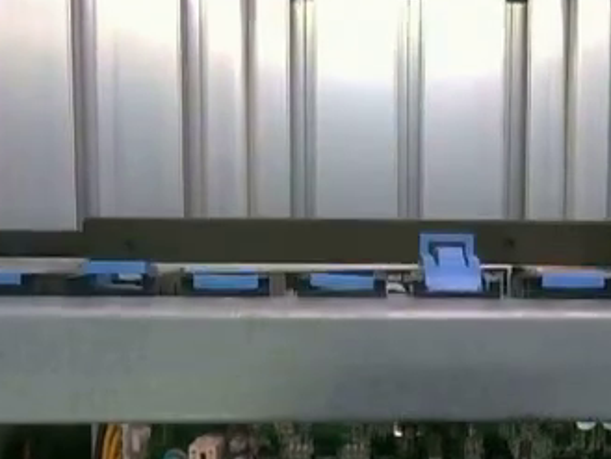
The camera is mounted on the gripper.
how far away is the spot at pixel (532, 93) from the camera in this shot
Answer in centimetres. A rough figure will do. 27 cm
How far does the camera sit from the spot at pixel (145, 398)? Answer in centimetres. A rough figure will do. 11 cm
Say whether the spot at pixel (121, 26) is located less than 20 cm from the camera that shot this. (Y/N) N
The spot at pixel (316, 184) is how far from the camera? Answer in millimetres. 276 mm
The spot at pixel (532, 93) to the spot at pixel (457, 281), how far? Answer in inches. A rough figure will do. 6 in
